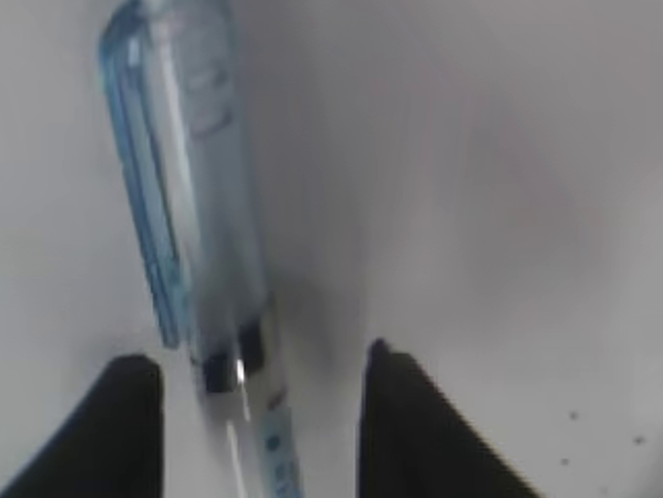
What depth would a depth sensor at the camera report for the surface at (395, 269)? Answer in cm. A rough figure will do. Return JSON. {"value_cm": 13}
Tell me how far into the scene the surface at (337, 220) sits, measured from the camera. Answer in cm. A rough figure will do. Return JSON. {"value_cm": 13}
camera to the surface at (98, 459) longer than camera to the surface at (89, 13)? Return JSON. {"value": false}
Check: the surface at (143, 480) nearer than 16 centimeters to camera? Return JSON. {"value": true}
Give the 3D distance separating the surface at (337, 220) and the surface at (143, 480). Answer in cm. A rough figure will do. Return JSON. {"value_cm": 4}
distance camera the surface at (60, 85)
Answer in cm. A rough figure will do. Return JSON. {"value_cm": 12}
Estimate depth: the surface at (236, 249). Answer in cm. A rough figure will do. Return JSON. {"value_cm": 12}
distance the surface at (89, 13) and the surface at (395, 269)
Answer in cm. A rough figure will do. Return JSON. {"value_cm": 5}
